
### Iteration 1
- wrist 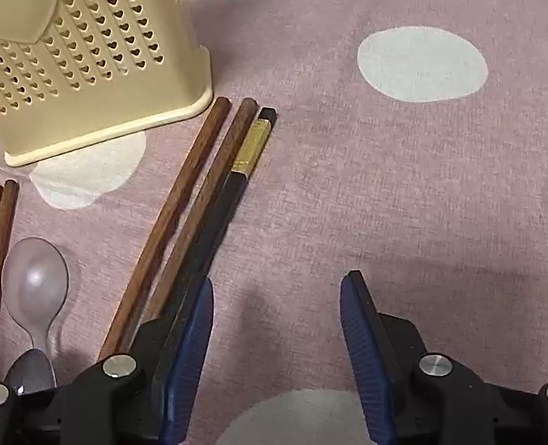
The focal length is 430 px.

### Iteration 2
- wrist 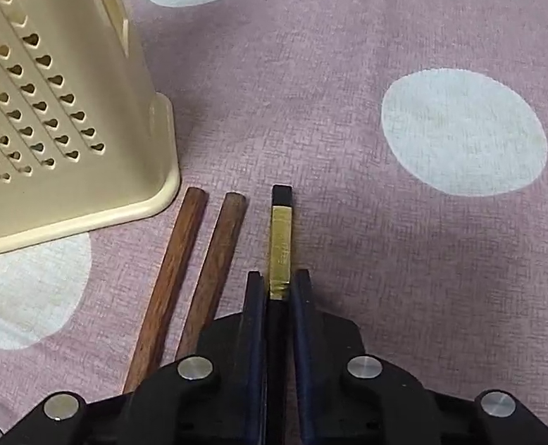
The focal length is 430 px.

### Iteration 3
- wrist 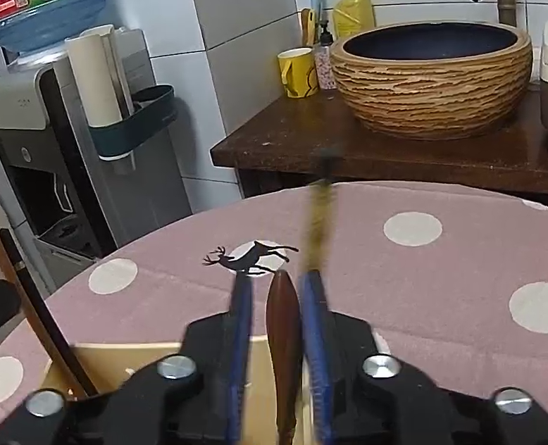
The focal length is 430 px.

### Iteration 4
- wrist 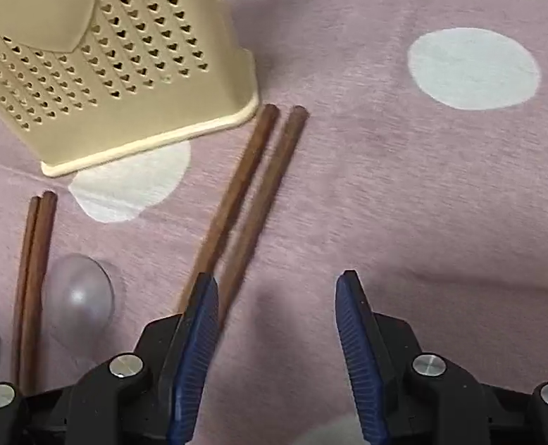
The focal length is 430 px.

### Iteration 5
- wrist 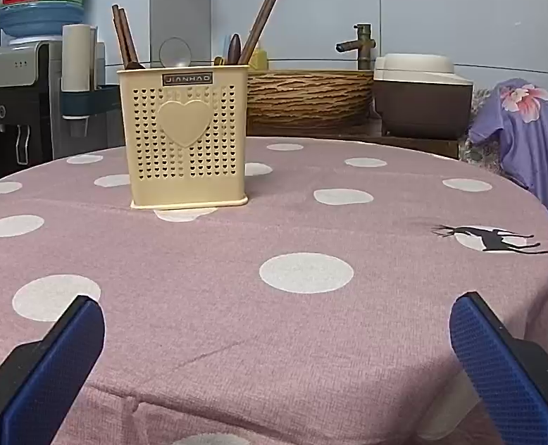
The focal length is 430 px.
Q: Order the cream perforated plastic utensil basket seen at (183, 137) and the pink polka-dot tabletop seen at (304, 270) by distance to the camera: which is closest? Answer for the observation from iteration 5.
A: The pink polka-dot tabletop
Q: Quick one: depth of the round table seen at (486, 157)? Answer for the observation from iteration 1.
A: Around 171 millimetres
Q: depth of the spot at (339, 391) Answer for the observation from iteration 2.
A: Around 74 millimetres
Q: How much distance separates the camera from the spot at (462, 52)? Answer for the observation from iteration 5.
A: Around 1222 millimetres
